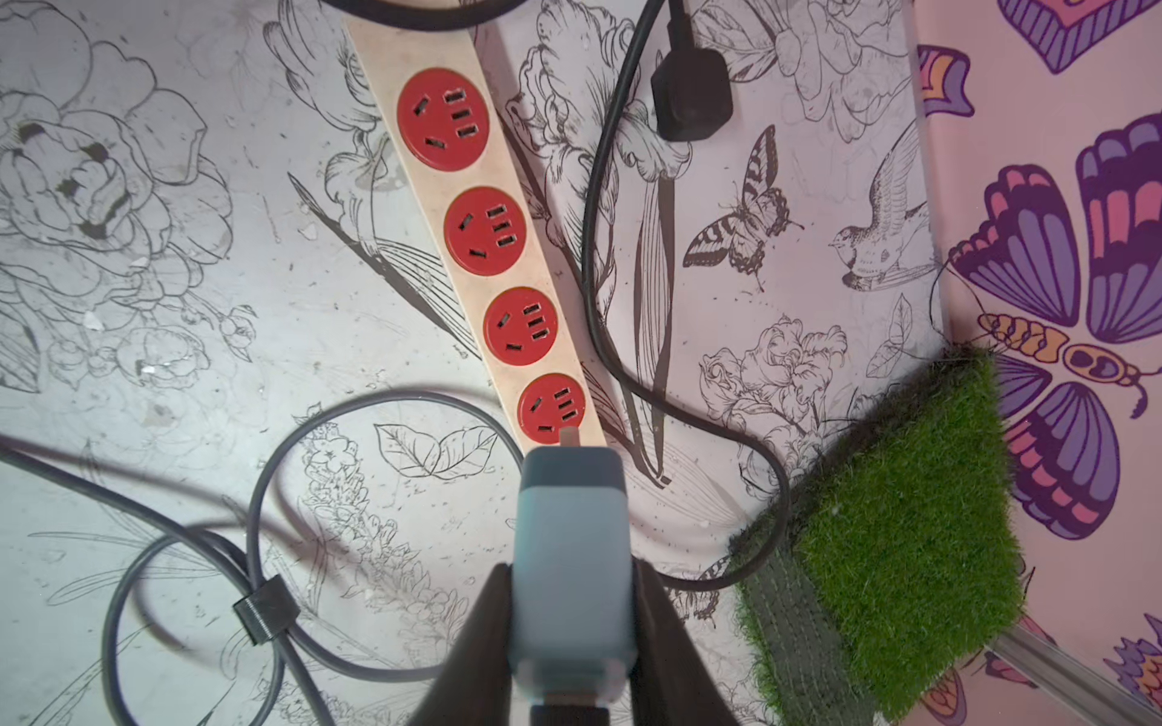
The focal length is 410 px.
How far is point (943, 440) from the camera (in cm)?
33.3
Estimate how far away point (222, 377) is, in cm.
19.2
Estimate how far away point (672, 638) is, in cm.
7.0
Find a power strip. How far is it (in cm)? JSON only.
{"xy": [421, 69], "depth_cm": 16.5}
